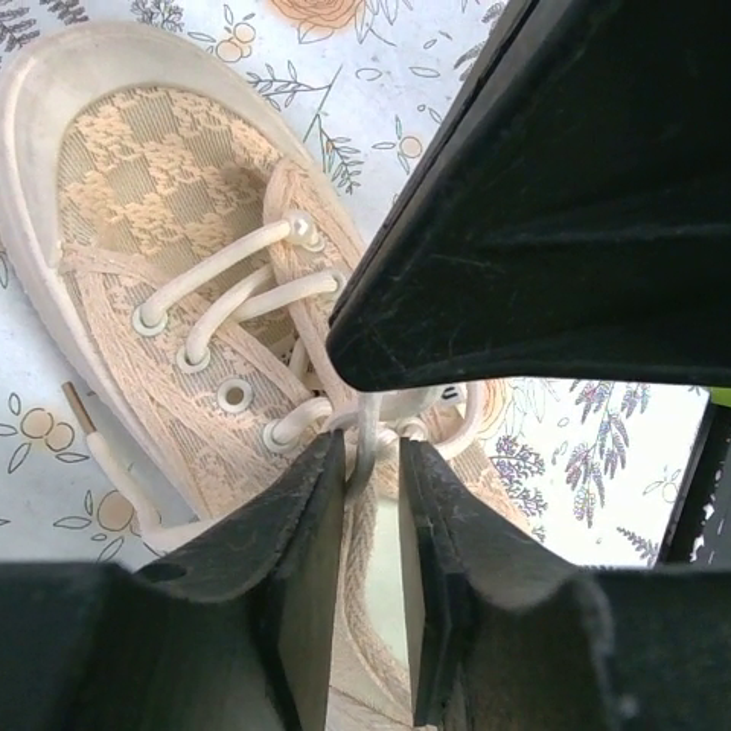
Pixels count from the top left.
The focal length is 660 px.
* **the shoe at pixel (181, 239) side relative to gripper (left/right):** left
* **distance from camera to the shoe at pixel (181, 239) (inches):** 7.7
